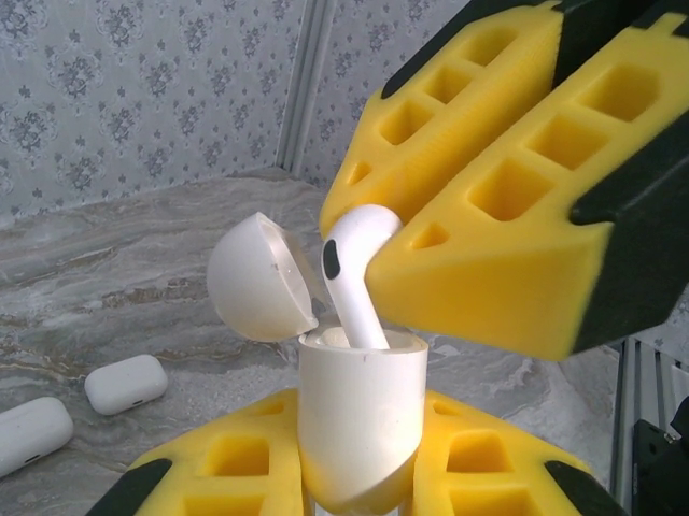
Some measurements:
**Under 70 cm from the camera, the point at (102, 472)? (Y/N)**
Y

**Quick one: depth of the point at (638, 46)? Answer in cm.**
approx. 6.4 cm

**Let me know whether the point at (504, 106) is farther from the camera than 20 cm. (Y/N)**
N

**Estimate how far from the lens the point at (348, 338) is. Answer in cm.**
approx. 6.9 cm

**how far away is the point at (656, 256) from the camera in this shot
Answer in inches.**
approx. 2.6 in

